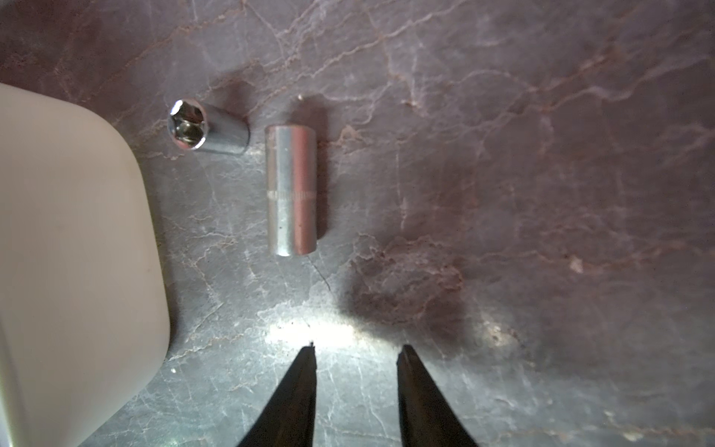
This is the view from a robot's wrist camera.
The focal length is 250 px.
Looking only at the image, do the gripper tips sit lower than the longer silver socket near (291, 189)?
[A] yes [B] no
A
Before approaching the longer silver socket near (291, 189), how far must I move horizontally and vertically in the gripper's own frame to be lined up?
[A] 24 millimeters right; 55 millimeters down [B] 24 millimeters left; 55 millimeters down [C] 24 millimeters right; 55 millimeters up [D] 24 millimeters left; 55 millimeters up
D
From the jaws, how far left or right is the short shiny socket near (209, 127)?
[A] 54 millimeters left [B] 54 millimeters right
A
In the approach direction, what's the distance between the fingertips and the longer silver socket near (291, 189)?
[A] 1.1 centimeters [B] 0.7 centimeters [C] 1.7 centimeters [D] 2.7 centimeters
D
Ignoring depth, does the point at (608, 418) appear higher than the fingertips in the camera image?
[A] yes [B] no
B
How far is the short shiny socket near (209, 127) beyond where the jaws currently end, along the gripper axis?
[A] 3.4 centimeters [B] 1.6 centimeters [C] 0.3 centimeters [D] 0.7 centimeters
A
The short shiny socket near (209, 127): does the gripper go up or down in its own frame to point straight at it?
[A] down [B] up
B
